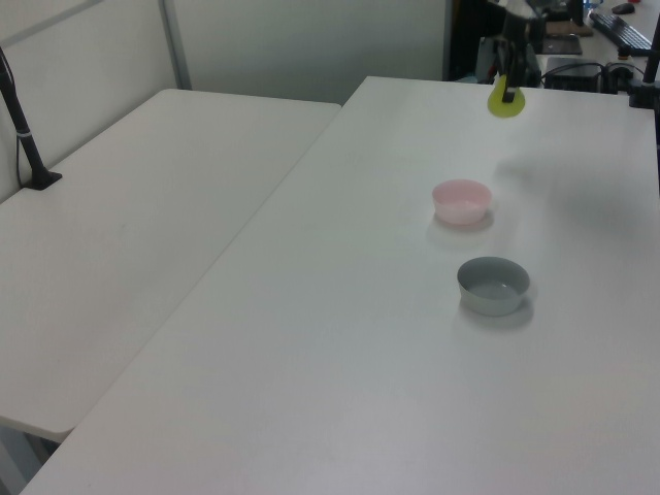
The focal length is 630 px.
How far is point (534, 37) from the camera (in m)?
1.23
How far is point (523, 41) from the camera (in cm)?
123.3
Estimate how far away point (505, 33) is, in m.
1.25
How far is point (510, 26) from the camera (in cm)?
123.0
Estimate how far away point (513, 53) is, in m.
1.26
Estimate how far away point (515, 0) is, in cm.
119.4
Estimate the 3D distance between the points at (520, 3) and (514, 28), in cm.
5.1
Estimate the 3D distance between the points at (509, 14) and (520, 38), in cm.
5.7
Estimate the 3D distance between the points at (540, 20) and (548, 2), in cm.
17.6
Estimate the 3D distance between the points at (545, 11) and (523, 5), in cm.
4.6
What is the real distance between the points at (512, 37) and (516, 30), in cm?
1.6
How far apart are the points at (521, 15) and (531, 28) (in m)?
0.04
